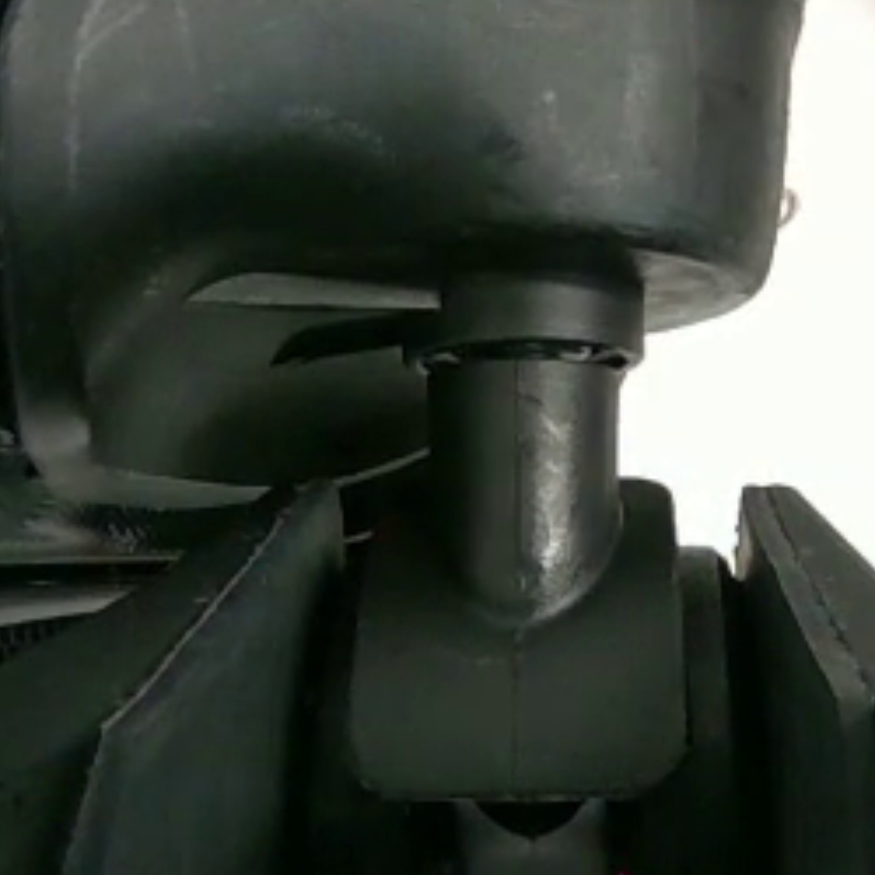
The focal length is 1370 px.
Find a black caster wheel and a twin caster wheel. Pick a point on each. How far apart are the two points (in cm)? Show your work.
Black caster wheel: pixel (694, 852), depth ~ 11.5 cm
Twin caster wheel: pixel (383, 869), depth ~ 11.4 cm
Offset in the image plane ~ 2.6 cm
Depth offset = 11.5 - 11.4 = 0.1 cm
Total distance = sqrt(offset in the image plane**2 + depth offset**2) = sqrt(2.6**2 + 0.1**2) = 2.6 cm
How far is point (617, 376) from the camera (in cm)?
12.2
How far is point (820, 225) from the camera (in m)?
0.357
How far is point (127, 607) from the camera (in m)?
0.106
